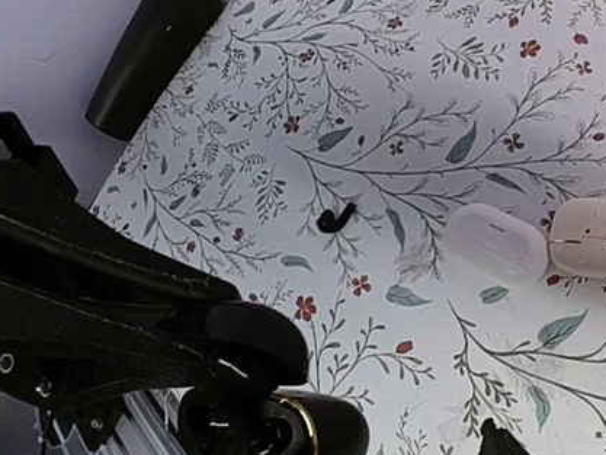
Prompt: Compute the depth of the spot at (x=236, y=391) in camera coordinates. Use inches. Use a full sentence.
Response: The camera sees the spot at (x=236, y=391) at a depth of 4.3 inches.

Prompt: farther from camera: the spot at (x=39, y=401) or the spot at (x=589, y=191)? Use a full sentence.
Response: When the spot at (x=39, y=401) and the spot at (x=589, y=191) are compared by camera distance, the farther is the spot at (x=589, y=191).

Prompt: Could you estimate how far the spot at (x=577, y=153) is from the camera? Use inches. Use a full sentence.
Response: The spot at (x=577, y=153) is at a depth of 10.8 inches.

